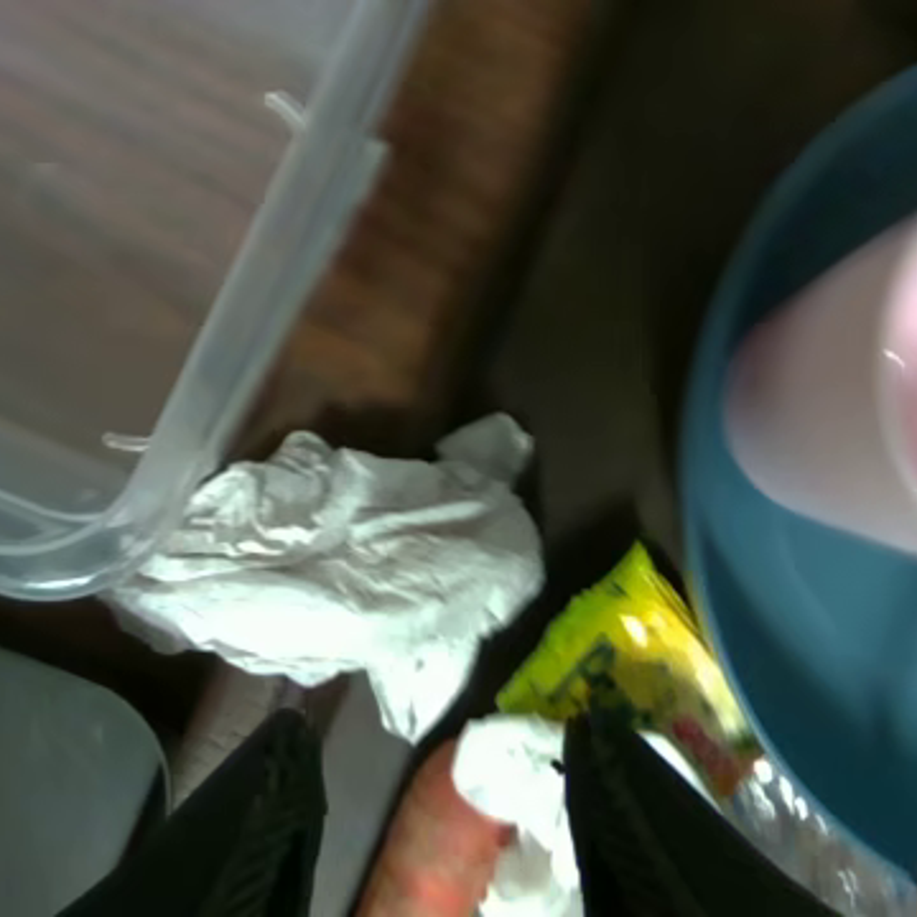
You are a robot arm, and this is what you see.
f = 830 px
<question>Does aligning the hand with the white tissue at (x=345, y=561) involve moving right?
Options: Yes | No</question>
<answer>No</answer>
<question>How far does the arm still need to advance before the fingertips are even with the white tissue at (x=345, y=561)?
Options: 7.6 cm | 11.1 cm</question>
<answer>7.6 cm</answer>
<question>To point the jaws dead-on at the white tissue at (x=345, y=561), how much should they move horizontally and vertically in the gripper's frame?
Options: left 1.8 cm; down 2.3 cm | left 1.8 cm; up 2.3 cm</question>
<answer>left 1.8 cm; down 2.3 cm</answer>
